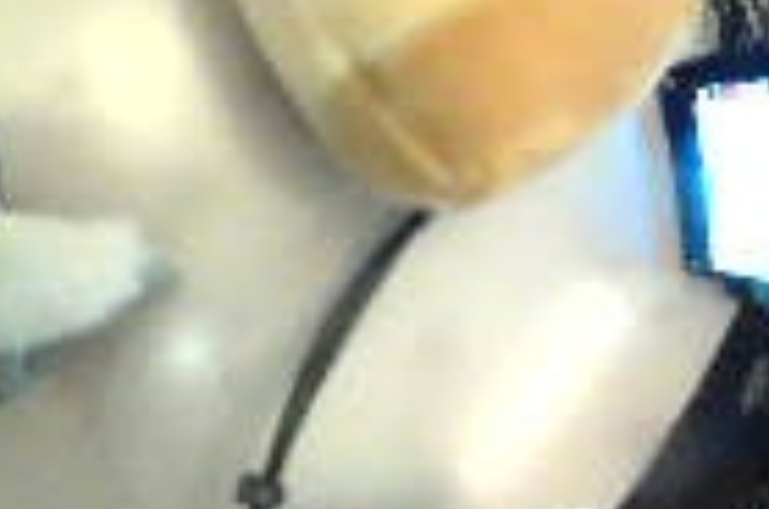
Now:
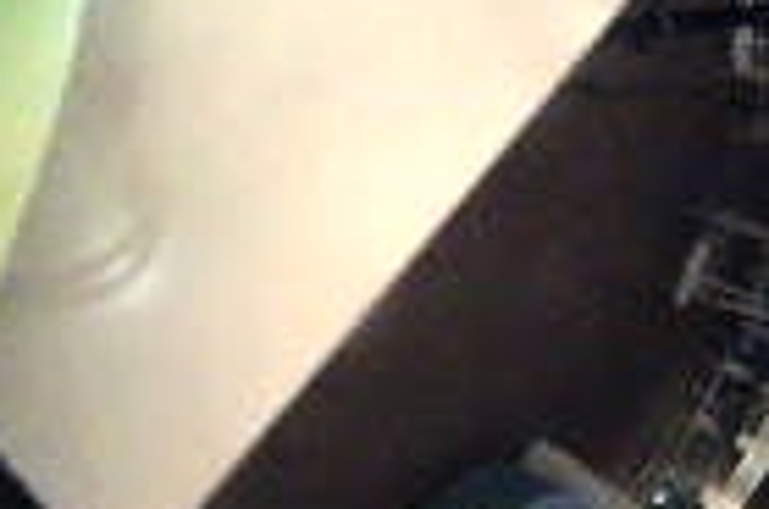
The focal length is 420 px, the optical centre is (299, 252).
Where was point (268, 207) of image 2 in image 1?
out of view
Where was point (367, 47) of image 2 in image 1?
[583, 491]
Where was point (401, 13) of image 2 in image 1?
[598, 473]
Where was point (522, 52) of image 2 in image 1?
[641, 451]
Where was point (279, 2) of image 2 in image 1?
[560, 494]
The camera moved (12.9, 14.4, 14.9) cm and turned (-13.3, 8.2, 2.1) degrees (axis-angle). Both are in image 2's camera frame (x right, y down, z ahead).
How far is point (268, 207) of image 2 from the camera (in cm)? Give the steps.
Match in image 1: out of view, so can't triangulate
Estimated depth ≈ 11.0 cm
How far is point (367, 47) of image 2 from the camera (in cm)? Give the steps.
Match in image 1: (583, 491)
Lens distortion: too large to triangulate
Estimated depth ≈ 10.5 cm
